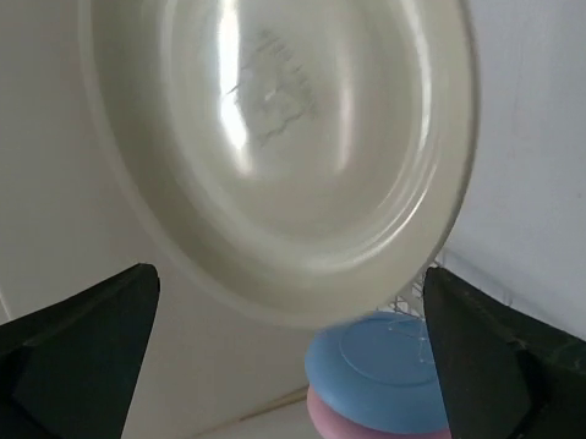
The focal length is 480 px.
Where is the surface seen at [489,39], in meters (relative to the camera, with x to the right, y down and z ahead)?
(0.183, -0.167, 0.438)

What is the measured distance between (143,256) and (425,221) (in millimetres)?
606

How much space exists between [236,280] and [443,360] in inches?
5.08

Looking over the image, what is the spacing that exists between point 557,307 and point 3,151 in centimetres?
63.6

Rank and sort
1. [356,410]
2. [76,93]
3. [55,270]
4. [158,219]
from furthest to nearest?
[55,270] → [76,93] → [356,410] → [158,219]

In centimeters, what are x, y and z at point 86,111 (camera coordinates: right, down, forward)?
(-25.8, -13.4, 60.4)

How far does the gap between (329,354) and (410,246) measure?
1.275ft

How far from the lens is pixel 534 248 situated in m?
0.452

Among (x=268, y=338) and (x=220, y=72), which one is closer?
(x=220, y=72)

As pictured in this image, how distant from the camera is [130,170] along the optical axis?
0.827ft

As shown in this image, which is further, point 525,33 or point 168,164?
point 525,33

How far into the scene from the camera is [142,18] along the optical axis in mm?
233

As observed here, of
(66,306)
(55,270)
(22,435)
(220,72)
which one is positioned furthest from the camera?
(55,270)

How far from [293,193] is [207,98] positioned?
6.6 centimetres

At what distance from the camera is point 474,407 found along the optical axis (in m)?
0.102

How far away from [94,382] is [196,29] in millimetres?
169

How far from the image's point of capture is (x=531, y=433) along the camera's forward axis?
75 millimetres

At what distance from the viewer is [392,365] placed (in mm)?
523

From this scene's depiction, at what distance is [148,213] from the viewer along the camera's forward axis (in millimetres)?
251

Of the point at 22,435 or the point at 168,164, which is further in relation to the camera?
the point at 168,164

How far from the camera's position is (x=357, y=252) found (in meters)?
0.195

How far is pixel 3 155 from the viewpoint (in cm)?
58.4

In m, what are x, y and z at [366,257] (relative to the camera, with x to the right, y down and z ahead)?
(0.029, 0.015, 0.191)
